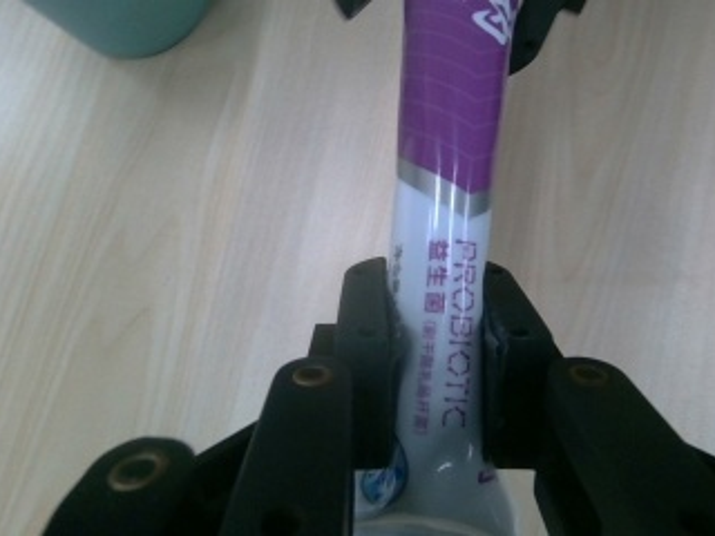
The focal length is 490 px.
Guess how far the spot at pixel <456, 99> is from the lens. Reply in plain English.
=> About 3.3 inches.
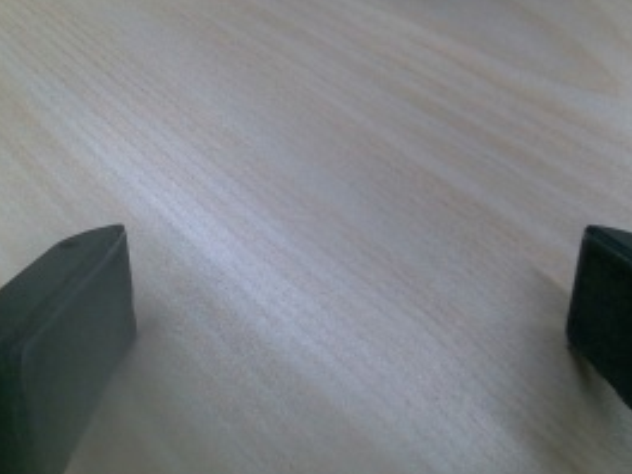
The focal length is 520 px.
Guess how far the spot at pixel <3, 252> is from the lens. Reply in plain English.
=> About 4.4 inches.
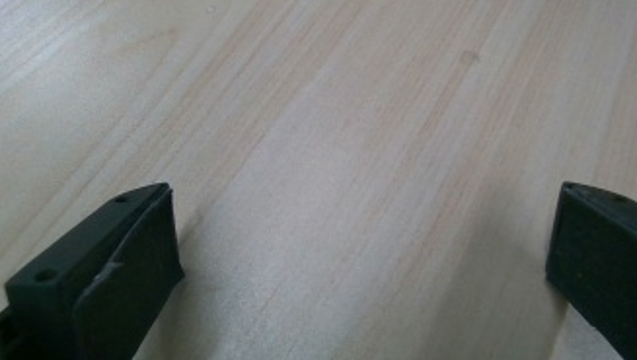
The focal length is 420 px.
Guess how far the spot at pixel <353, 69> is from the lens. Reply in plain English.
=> About 5.0 inches.
